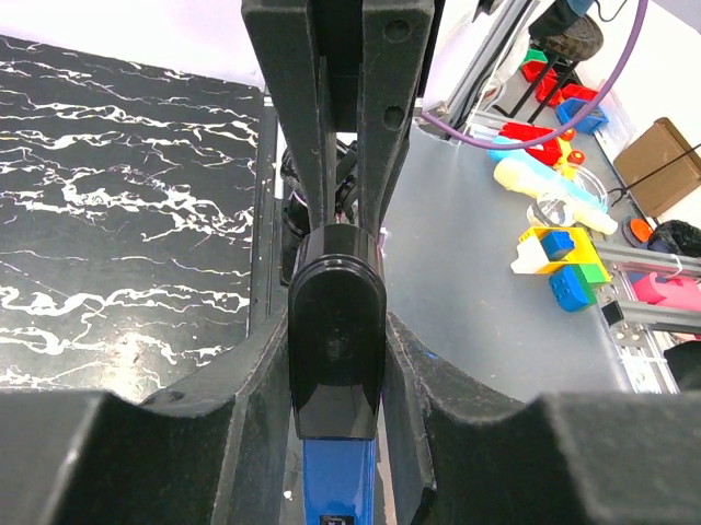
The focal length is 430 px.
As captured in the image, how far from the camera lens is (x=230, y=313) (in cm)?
46.9

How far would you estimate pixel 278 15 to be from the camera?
0.437 ft

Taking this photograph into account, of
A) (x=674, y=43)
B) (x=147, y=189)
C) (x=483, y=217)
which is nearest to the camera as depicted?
(x=147, y=189)

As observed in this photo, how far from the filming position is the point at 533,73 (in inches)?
101.17

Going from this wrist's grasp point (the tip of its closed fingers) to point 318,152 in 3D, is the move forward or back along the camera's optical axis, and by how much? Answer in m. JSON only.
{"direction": "forward", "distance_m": 0.023}

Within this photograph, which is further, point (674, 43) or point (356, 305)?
point (674, 43)

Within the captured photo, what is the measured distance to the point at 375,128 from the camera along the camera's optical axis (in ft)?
0.538

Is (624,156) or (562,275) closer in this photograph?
(562,275)

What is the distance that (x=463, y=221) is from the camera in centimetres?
65.8

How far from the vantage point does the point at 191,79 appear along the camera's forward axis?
0.641m

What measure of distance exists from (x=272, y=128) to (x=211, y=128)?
8.8 cm

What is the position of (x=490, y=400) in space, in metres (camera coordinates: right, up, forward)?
(0.024, -0.022, 0.070)

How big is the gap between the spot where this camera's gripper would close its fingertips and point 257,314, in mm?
344

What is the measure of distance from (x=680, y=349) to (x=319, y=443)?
31.42 inches

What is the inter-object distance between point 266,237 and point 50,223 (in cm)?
23.5

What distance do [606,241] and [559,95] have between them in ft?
7.222

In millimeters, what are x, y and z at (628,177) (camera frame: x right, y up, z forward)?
(1545, 478, 2294)

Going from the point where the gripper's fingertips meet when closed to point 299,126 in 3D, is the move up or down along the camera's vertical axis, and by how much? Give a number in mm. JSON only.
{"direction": "up", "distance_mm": 72}

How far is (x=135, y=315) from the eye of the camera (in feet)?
1.434

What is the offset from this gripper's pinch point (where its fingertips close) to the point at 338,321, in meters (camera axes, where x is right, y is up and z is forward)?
(0.001, 0.003, -0.033)

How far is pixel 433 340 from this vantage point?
0.530 metres

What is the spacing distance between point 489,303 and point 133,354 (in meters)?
0.442

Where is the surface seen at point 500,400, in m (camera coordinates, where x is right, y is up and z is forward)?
(0.026, -0.022, 0.070)

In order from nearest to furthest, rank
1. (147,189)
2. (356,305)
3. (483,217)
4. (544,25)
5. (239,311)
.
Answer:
(356,305) < (239,311) < (147,189) < (483,217) < (544,25)

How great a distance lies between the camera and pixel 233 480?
62 mm

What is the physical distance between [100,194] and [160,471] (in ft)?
1.747

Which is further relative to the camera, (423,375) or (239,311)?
(239,311)
